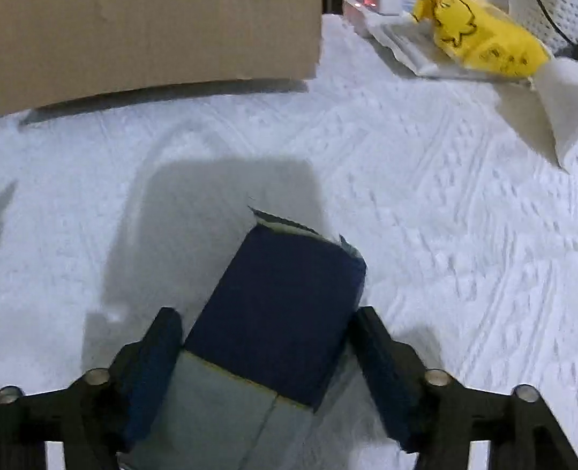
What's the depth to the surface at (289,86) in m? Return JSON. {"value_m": 0.224}
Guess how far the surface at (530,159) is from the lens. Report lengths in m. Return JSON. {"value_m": 0.175}
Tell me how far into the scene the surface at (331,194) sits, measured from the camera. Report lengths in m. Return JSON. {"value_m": 0.165}
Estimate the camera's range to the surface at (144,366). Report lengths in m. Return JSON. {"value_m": 0.080}
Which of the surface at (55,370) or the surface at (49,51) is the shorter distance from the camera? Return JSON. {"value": "surface at (55,370)"}
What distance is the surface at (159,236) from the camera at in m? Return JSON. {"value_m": 0.153}
